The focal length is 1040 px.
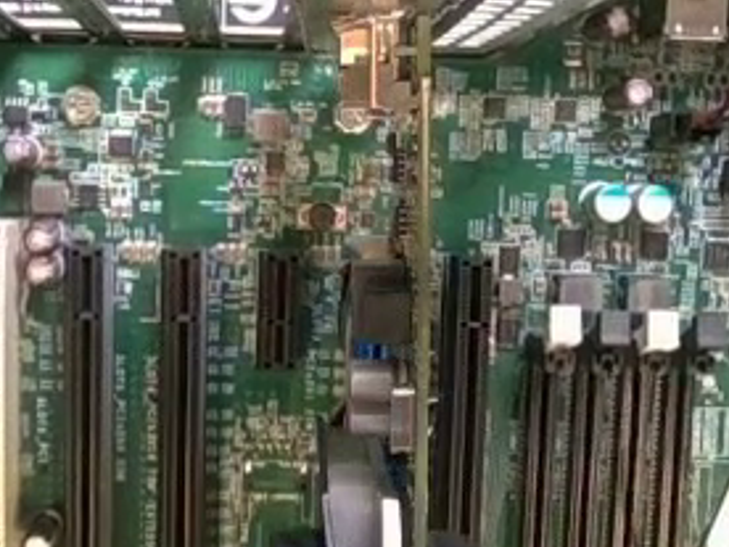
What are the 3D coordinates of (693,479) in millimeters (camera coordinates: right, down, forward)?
(74, 47, 239)

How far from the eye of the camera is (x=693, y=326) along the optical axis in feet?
0.720

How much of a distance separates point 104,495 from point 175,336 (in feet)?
0.125

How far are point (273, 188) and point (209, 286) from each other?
0.083 feet

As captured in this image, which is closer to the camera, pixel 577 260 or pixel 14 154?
pixel 14 154

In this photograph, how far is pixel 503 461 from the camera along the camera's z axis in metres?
0.234

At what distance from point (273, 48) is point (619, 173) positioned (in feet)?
0.263

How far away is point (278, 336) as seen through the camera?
0.221 meters

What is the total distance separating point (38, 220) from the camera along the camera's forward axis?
21.9cm

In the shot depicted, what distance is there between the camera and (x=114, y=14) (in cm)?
19.2

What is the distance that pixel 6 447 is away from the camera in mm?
212

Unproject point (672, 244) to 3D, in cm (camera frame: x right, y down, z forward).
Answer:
(6.8, -0.6, 23.5)

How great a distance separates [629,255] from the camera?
0.233 meters

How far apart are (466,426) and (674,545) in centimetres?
5.6

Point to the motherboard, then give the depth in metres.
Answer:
(209,178), 0.223 metres

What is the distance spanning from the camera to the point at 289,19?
0.697 feet
